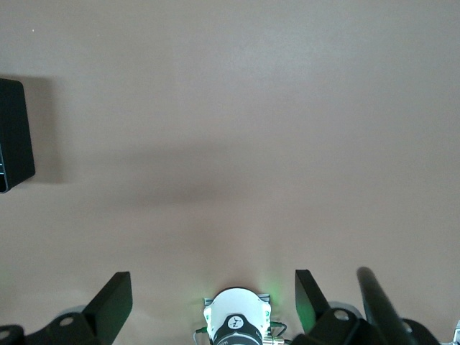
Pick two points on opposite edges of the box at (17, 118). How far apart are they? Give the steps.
Real size ≈ 22.6 cm
Endpoints: (17, 80), (17, 184)
Size in pixels = 184 − 80 = 104 px
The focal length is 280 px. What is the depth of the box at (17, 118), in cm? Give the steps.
Distance from the camera = focal length × real size ÷ size in pixels = 280 × 22.6 ÷ 104 = 60.8 cm
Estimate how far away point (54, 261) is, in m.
0.756
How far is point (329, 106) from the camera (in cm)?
63.5
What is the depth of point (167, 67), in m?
0.614
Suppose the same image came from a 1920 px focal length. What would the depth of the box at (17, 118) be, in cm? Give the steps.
Distance from the camera = focal length × real size ÷ size in pixels = 1920 × 22.6 ÷ 104 = 417.2 cm
